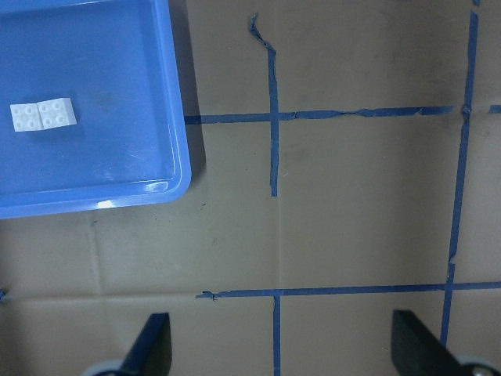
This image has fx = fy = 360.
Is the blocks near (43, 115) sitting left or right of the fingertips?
left

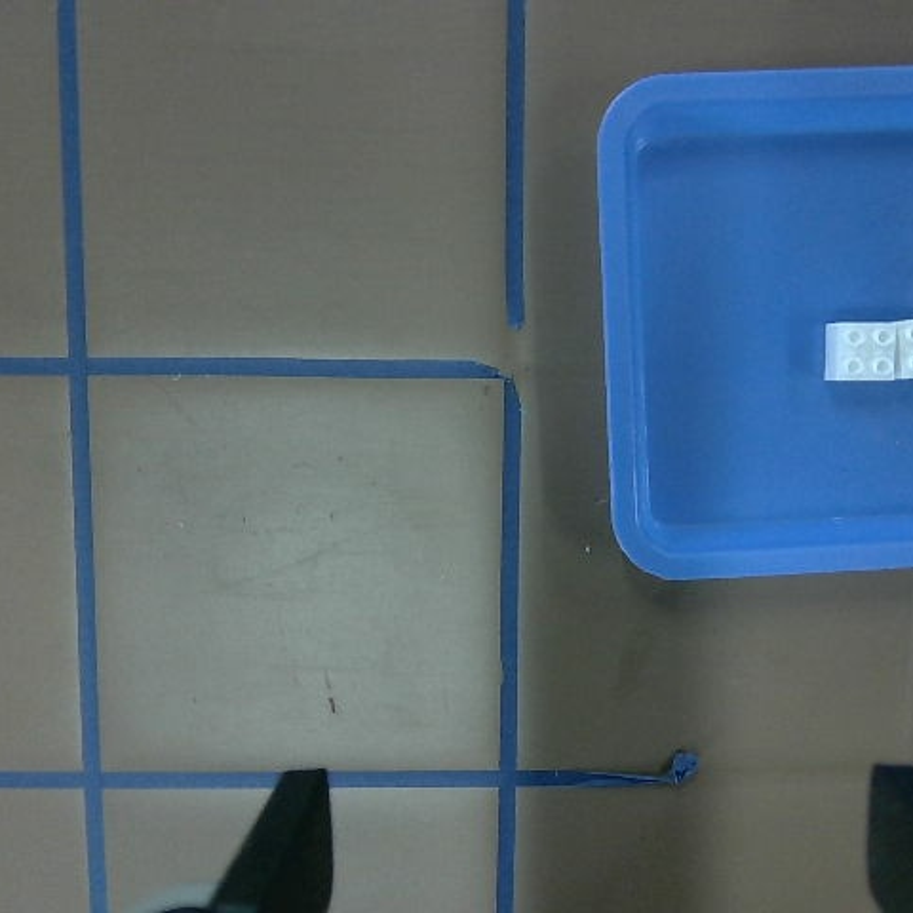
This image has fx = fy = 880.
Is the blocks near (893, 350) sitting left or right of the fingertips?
right

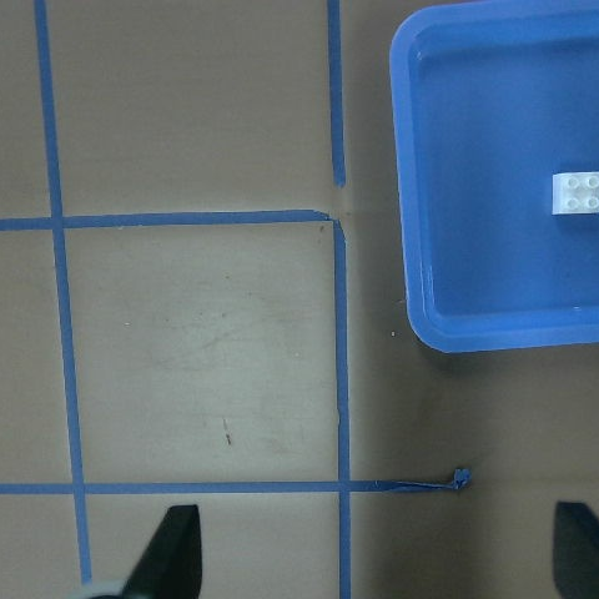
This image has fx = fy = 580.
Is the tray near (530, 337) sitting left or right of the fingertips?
right

